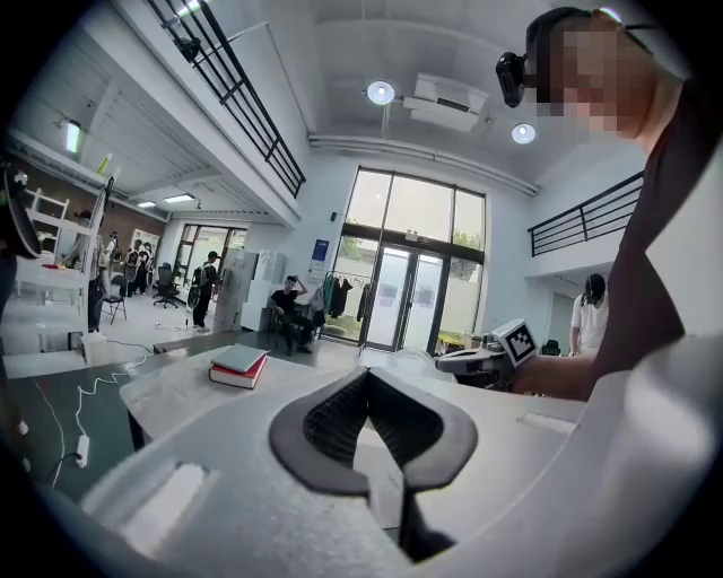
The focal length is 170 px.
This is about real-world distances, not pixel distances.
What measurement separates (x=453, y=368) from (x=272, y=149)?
12.263 ft

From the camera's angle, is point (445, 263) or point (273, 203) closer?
point (273, 203)

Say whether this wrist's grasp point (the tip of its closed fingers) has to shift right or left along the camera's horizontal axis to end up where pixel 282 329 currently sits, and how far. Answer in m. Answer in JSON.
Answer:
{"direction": "left", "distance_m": 1.249}

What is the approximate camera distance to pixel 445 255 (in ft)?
12.09

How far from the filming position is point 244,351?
638 millimetres

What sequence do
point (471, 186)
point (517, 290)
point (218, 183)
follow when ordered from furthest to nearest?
point (471, 186), point (517, 290), point (218, 183)

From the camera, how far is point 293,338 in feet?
8.71

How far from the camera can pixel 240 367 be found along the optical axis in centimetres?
50.7

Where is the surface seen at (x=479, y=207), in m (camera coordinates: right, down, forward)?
(3.077, -2.016, 3.757)

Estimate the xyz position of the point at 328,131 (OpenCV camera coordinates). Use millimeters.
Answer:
(-898, -3970, 3522)

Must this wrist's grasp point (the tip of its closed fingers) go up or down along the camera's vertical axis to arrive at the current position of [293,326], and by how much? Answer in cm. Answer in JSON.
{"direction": "down", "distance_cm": 67.2}

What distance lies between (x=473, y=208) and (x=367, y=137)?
3.21 metres

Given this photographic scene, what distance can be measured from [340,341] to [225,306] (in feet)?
8.85

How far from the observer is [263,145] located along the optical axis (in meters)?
2.16

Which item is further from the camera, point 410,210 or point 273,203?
point 410,210

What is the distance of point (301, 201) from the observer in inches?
147.44

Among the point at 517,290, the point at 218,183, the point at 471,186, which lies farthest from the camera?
the point at 471,186

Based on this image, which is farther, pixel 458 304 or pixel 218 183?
pixel 458 304

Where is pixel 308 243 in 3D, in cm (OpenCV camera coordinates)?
(-119.1, -89.5, 363.5)

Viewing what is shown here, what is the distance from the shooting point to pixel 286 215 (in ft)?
10.52

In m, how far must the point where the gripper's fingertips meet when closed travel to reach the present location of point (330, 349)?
3.30

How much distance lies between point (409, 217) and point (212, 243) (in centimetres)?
562.9

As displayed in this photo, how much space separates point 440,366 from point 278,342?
10.295 ft

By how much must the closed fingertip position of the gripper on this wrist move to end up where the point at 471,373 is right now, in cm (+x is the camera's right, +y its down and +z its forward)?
(19.8, 11.7, 15.8)

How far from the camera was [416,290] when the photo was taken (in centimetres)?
369.8

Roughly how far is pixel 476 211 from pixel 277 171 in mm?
4714

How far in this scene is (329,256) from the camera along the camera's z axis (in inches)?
141.11
